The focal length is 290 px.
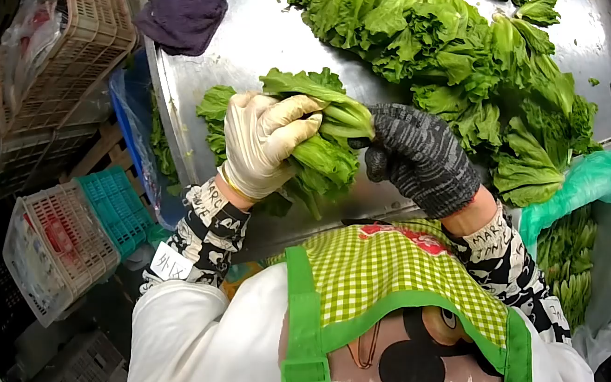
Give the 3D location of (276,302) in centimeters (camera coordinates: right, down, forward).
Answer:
(-2.7, 10.1, 24.3)

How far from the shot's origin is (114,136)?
1.198 metres

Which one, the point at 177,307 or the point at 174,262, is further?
the point at 174,262

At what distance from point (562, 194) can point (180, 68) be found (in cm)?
65.0

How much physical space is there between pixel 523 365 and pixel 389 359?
0.356 feet

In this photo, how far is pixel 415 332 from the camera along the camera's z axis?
0.611 feet

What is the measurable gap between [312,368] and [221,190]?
21.1 centimetres

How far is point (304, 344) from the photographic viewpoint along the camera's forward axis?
175 millimetres

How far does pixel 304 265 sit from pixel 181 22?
1.293 feet

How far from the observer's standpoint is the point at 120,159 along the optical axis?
1250 millimetres

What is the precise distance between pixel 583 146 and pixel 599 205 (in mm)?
335

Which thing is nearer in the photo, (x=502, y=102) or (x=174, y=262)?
(x=174, y=262)

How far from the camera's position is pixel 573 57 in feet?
1.056

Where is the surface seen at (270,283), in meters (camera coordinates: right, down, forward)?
(-0.036, 0.091, 0.271)

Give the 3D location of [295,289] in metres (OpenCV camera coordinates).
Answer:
(-0.009, 0.083, 0.231)

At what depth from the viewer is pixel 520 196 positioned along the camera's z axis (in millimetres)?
332

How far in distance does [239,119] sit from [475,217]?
244 millimetres

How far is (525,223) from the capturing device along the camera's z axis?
0.324m

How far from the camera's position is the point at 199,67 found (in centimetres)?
41.2

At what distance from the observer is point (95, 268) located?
2.713 ft
